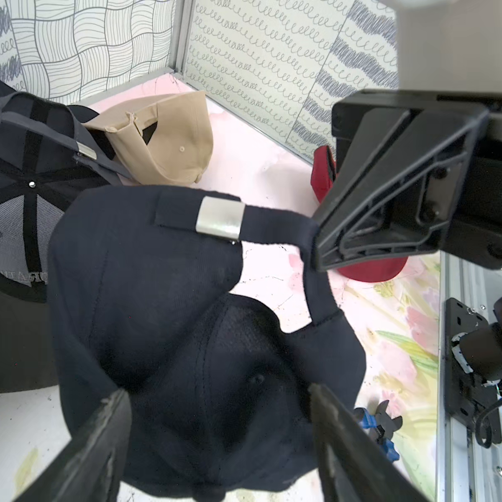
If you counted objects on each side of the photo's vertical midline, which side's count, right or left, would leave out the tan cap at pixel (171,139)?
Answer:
right
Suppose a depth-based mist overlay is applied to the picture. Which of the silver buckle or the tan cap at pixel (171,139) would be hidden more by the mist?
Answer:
the tan cap
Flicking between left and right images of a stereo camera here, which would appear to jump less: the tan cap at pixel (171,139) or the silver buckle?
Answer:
the tan cap
